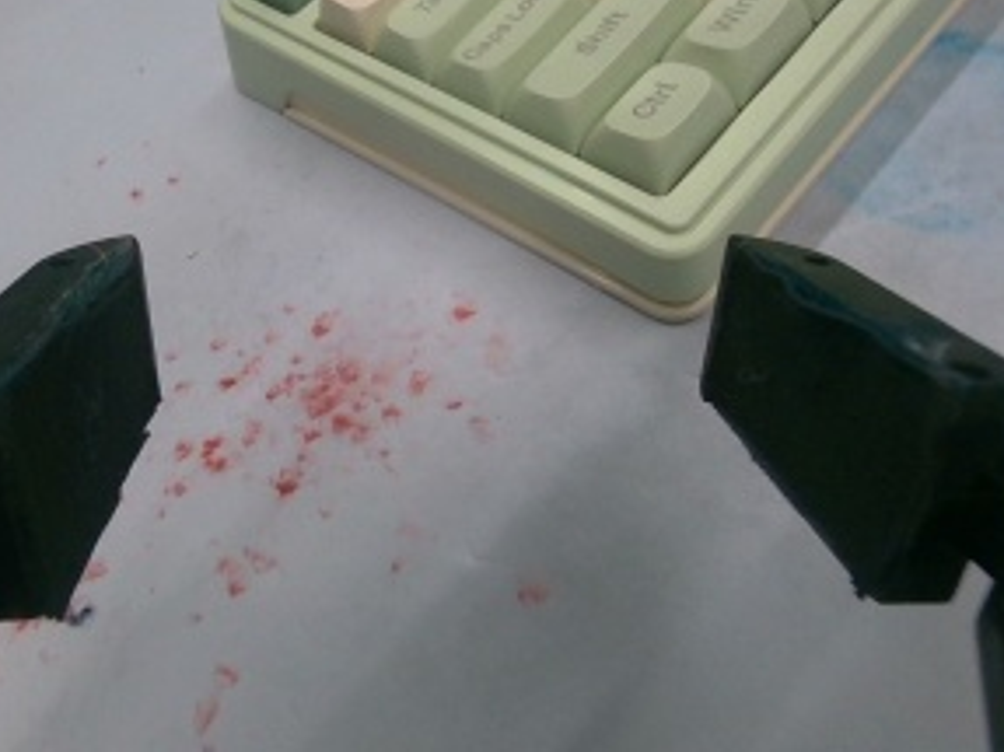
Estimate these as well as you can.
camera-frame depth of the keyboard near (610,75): 13.8 centimeters
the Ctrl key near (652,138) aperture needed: 2.2 centimeters
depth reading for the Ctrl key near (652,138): 12.8 centimeters
